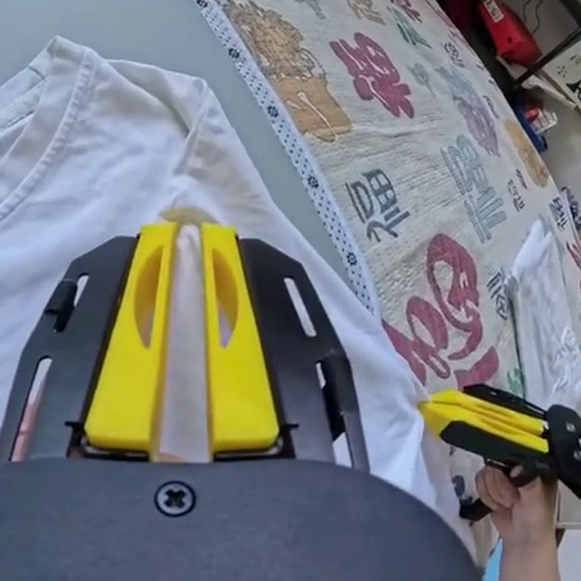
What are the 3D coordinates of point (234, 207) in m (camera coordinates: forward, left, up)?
(0.241, 0.038, 0.057)

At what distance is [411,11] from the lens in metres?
0.69

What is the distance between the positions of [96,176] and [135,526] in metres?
0.21

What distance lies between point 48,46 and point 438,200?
49.3 centimetres

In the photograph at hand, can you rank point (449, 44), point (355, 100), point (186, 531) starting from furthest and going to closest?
point (449, 44) → point (355, 100) → point (186, 531)

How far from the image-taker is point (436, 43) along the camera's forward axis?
28.07 inches

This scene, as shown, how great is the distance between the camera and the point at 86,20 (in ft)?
0.66

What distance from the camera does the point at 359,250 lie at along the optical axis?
1.145ft

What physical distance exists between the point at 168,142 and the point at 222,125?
43 mm

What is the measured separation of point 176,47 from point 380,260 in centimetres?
28.6

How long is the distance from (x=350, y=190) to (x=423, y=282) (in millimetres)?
141

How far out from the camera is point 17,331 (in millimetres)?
153

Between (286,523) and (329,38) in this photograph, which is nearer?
(286,523)

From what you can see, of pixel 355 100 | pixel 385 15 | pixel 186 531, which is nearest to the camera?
pixel 186 531

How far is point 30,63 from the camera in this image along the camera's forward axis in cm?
16.7

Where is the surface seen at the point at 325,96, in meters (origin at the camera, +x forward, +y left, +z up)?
(0.380, -0.051, 0.221)

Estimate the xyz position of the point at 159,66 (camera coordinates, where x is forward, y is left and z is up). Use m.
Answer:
(0.234, 0.098, 0.180)

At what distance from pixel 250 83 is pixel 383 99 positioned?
0.25 m

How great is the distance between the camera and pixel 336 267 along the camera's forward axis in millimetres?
306

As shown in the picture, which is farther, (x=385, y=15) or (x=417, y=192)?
(x=385, y=15)

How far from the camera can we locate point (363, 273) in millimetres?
339

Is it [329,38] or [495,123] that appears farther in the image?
[495,123]

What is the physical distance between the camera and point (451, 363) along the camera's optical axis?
1.405 feet
